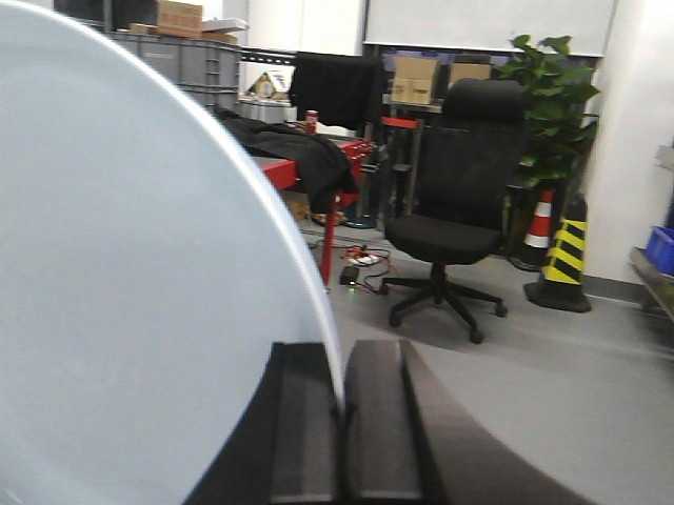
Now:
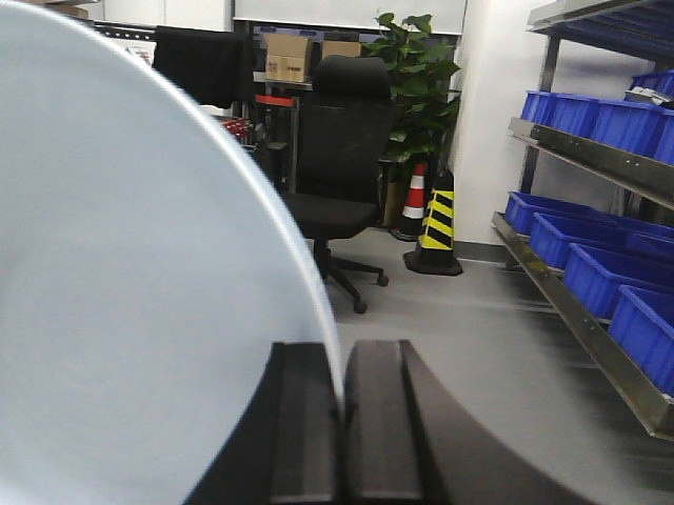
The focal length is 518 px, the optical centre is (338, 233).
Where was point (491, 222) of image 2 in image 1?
[628, 258]
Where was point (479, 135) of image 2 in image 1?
[620, 163]
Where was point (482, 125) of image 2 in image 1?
[624, 152]
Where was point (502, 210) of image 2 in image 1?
[643, 246]
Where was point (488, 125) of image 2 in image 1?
[630, 153]
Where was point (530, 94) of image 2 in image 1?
out of view
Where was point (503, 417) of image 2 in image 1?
[631, 474]
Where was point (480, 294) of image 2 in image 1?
[611, 335]
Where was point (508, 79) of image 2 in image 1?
[656, 104]
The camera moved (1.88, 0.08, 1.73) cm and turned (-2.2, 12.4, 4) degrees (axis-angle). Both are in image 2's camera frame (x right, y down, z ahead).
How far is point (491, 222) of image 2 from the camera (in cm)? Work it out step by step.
Same point in image 1: (628, 258)
Lens distortion: small
Without the rotation = (628, 258) rotated by (2.2, -12.4, -4) degrees = (495, 222)
Parallax in x = 495 - 491 = 4 px, too small to triangulate
Depth by eye ≈ 319.2 cm
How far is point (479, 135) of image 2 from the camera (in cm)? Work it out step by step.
Same point in image 1: (620, 163)
Lens distortion: small
Without the rotation = (620, 163) rotated by (2.2, -12.4, -4) degrees = (484, 135)
Parallax in x = 484 - 479 = 5 px, too small to triangulate
Depth by eye ≈ 308.9 cm
